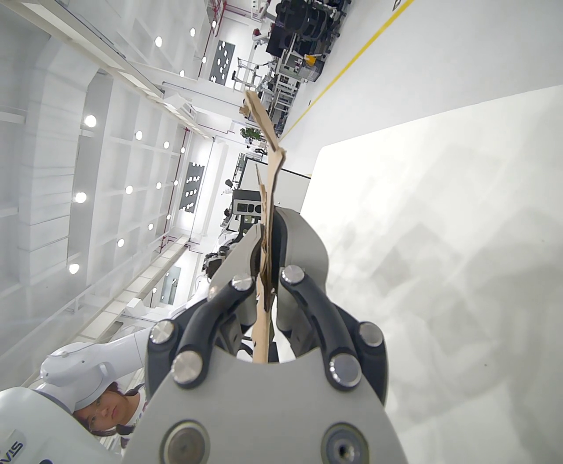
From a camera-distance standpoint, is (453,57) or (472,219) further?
(453,57)

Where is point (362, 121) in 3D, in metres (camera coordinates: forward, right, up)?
(1.676, 0.698, 0.795)

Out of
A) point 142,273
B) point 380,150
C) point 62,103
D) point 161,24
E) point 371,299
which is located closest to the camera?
point 371,299

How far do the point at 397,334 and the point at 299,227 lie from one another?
0.206 meters

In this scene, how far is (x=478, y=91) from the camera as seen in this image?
78.7 cm

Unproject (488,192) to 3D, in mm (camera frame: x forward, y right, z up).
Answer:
(161, 177, 22)

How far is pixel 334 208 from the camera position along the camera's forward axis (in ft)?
1.482

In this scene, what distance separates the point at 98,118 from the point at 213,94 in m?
2.335

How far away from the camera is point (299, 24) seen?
8.427ft

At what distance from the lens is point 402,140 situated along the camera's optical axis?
28.2 centimetres

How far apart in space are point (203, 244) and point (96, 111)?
3986 millimetres

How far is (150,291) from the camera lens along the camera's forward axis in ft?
17.601

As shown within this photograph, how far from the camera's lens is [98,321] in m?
4.332

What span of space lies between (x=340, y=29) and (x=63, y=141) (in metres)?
4.833

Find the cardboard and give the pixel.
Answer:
(266, 206)

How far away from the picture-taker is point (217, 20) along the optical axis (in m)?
5.281

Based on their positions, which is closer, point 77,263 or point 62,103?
point 62,103

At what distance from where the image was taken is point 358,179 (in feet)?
1.235
